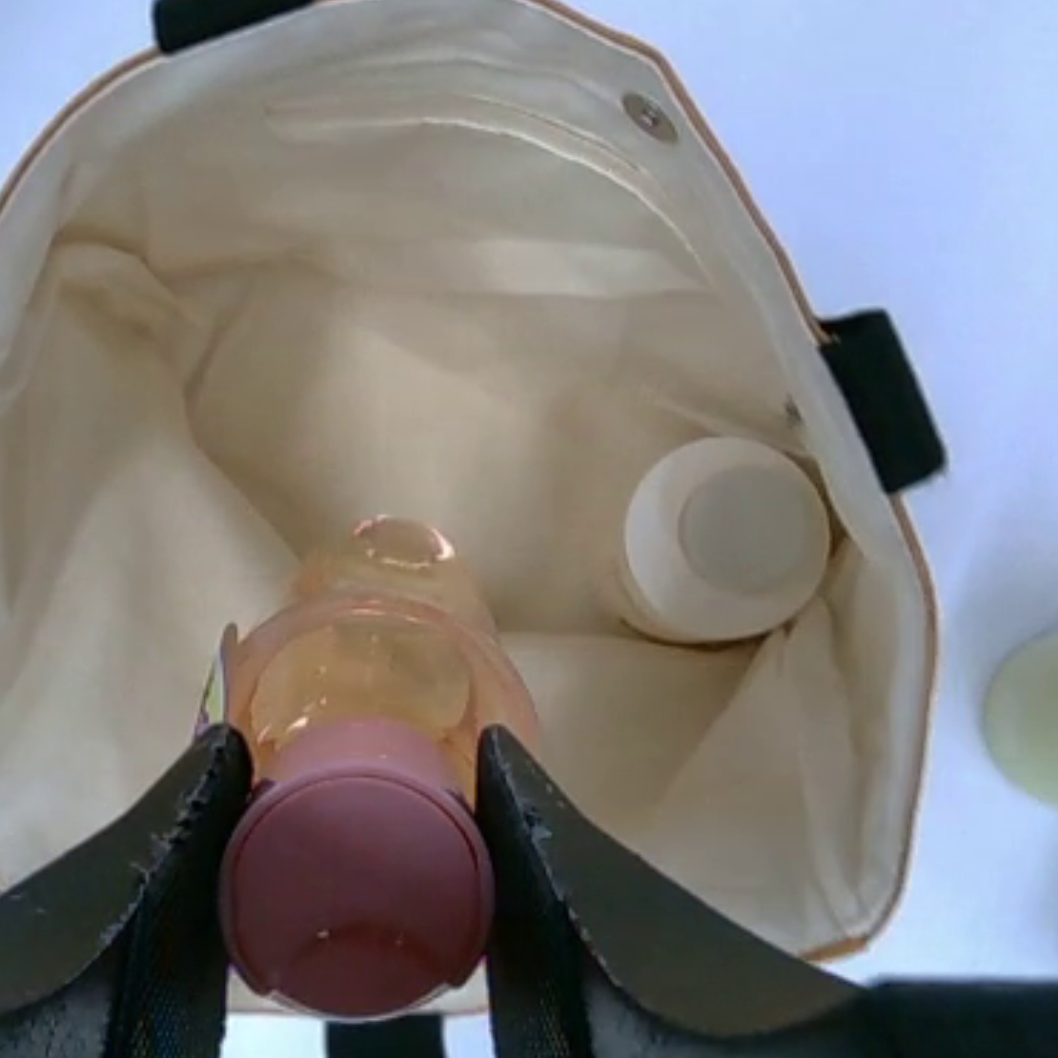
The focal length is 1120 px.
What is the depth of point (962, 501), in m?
0.502
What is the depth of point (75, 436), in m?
0.348
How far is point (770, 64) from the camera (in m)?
0.526
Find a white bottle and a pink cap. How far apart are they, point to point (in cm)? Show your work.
White bottle: at (724, 530), depth: about 36.5 cm
Pink cap: at (358, 882), depth: about 11.8 cm
Offset across the image: about 12.3 cm
Depth offset = 36.5 - 11.8 = 24.7 cm
Total distance = sqrt(offset across the image^2 + depth offset^2) = sqrt(12.3^2 + 24.7^2) = 27.6 cm
